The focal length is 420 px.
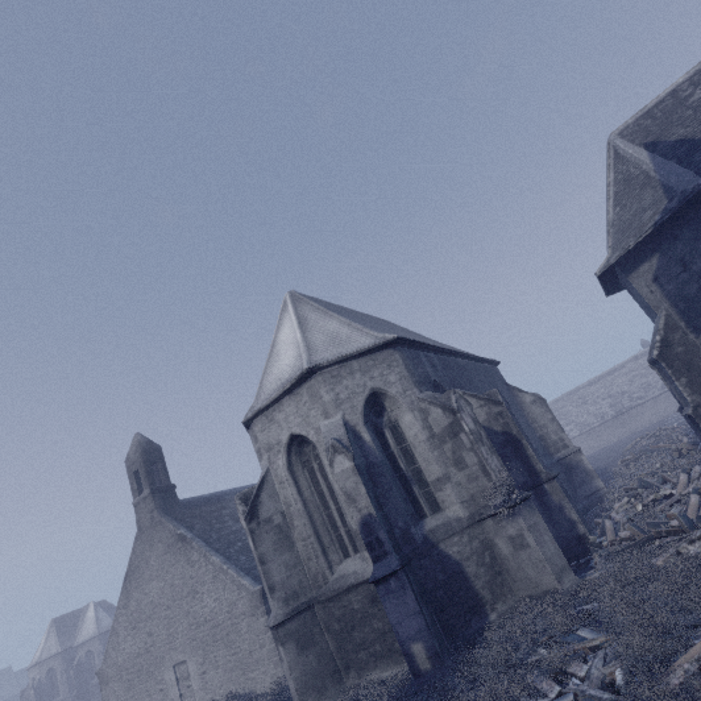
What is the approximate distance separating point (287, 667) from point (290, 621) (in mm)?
906

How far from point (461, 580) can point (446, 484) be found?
7.22ft

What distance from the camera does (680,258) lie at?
38.9 feet

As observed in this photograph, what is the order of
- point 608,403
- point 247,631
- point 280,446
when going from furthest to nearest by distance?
point 608,403 > point 247,631 > point 280,446

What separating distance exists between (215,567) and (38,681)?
5948 cm

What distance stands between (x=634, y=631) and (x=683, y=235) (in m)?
10.9

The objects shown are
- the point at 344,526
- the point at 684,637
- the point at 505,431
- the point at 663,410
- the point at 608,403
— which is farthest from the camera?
the point at 608,403

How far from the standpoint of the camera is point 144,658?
2032cm

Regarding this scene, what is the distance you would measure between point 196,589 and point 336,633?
10945 mm

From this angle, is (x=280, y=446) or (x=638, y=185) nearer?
(x=280, y=446)

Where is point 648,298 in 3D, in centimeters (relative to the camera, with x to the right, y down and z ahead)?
(957, -165, 1304)

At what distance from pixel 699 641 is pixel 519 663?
2.87 metres

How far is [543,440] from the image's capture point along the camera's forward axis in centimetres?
1861

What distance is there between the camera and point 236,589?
659 inches

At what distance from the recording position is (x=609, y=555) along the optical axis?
953cm

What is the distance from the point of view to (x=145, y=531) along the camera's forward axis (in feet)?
70.0

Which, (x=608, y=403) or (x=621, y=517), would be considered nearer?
(x=621, y=517)

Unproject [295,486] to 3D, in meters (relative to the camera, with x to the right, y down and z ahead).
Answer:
(-1.48, 3.78, 11.66)

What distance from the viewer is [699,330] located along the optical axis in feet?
39.1

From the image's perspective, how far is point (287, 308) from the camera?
15.4 metres

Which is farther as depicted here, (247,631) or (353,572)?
(247,631)

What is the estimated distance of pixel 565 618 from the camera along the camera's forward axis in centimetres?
723

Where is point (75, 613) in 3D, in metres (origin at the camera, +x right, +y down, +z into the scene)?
(-39.25, 37.81, 62.00)
